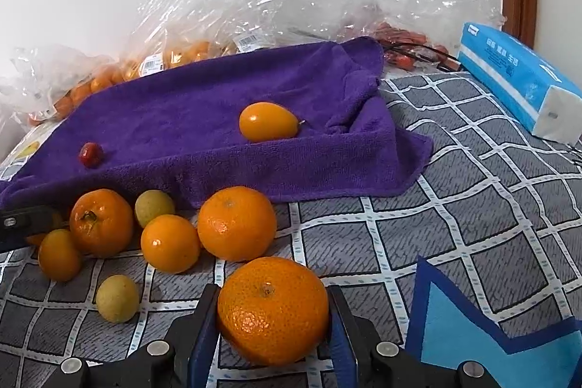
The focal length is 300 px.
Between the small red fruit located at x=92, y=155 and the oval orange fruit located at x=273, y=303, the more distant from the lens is the small red fruit.
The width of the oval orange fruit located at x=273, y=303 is four centimetres.
